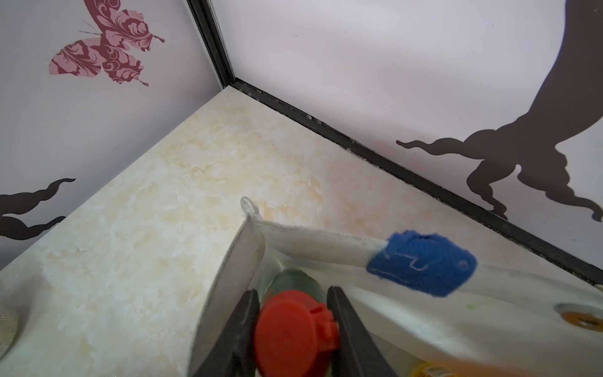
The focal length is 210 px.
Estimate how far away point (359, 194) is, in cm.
36.5
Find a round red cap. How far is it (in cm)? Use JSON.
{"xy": [293, 336], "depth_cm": 6.9}
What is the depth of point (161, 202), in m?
0.39
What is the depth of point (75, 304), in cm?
32.1
